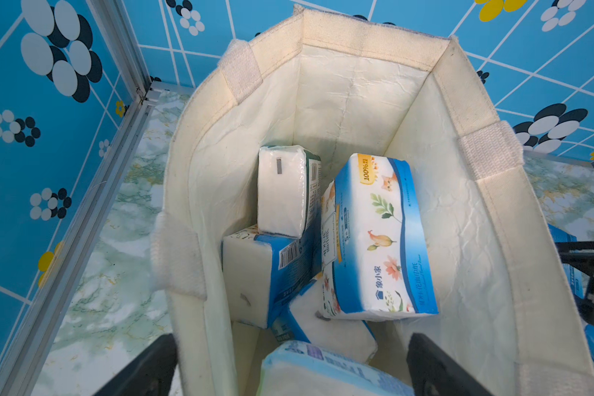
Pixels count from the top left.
**Question:** I want to add a text label beside the blue-and-white pack at column 377, row 286 on its side away from the gripper. Should it go to the left or right of the blue-and-white pack at column 377, row 286?
a: right
b: left
**Answer:** a: right

**Question:** Someone who gets it wrong says the blue-and-white pack at column 377, row 286 is on which side of the gripper in the camera view, right or left?
a: right
b: left
**Answer:** b: left

